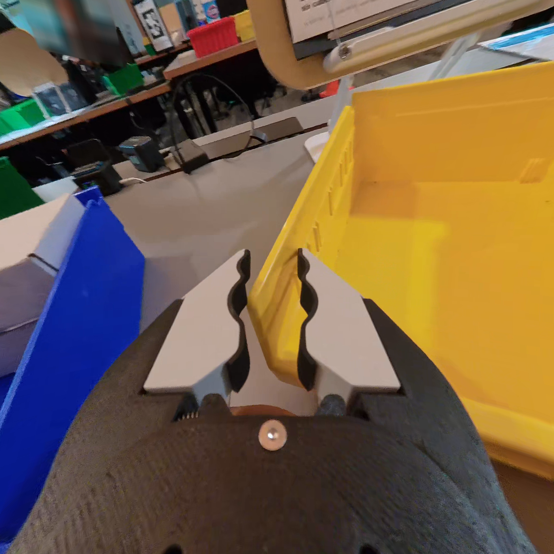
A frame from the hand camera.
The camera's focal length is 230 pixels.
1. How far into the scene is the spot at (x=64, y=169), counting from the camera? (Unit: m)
1.806 m
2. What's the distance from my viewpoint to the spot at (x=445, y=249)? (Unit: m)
0.222 m
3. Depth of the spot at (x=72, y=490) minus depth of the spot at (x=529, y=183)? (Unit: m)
-0.200 m
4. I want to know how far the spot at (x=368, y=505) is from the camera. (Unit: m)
0.041 m
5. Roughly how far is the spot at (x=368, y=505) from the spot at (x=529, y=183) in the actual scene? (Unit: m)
0.351 m
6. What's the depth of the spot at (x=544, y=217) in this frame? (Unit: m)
0.217 m
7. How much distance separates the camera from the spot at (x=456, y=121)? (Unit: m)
0.234 m
